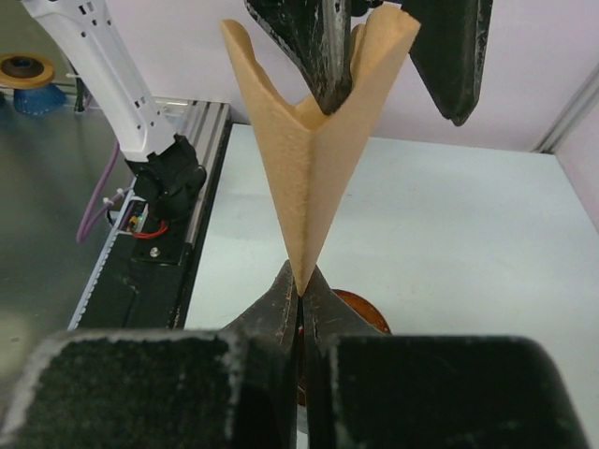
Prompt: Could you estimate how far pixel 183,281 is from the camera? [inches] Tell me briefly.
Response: From the viewpoint of this photo, pixel 183,281 is 21.1in away.

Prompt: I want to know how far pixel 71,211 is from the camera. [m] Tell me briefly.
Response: The z-distance from the camera to pixel 71,211 is 0.594m.

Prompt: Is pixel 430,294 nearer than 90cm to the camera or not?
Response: Yes

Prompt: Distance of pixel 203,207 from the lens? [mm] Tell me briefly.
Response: Seen from the camera, pixel 203,207 lies at a depth of 621mm.

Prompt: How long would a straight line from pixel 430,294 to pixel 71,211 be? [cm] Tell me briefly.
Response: Pixel 71,211 lies at a distance from pixel 430,294 of about 59.1cm.

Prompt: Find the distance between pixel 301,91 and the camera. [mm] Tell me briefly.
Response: The z-distance from the camera to pixel 301,91 is 758mm.

